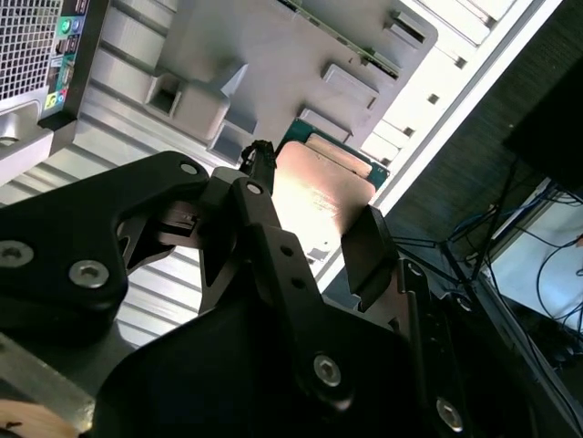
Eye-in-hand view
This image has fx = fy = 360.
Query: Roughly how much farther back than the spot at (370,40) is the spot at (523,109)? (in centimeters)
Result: Behind the spot at (370,40), at a greater camera distance, sits the spot at (523,109), by 83.2 centimetres.
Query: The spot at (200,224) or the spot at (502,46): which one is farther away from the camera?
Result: Of the spot at (200,224) and the spot at (502,46), the one with the larger depth is the spot at (502,46).
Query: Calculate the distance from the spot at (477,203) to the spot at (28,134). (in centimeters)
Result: The distance separating the spot at (477,203) and the spot at (28,134) is roughly 140.0 centimetres.
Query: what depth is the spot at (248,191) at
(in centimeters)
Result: Along the camera's viewing axis, the spot at (248,191) is 11.0 centimetres out.
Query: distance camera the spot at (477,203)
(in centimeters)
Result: The spot at (477,203) has a depth from the camera of 135.2 centimetres.
